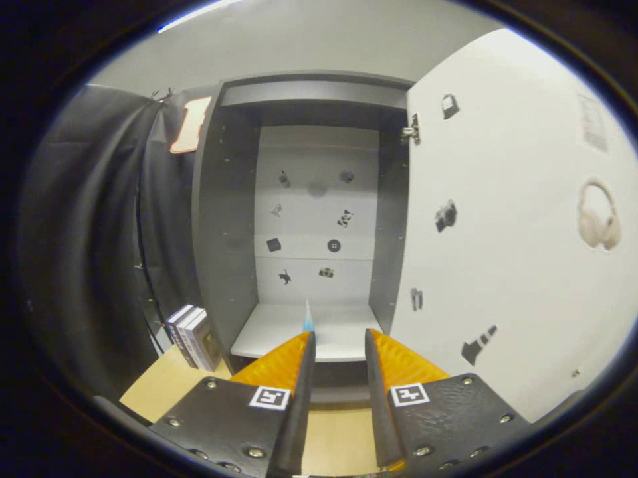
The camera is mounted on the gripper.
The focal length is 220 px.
Relative to the camera, is the point at (215, 195) farther off than the point at (367, 259)? -> No
From where the camera is, is the point at (323, 158) the more distant one compared to the open cabinet at pixel (223, 219)? -> Yes
How far does the point at (278, 310) lie from the point of view of this shot, in centimetres? -> Roughly 60 cm
What is the depth value of the point at (198, 368), in centimetres? -> Roughly 55 cm
What's the range from the camera to the point at (356, 261), in centimetres? -> Roughly 65 cm
In this picture, how far from the camera is the point at (326, 140), in centimetres? -> Roughly 61 cm
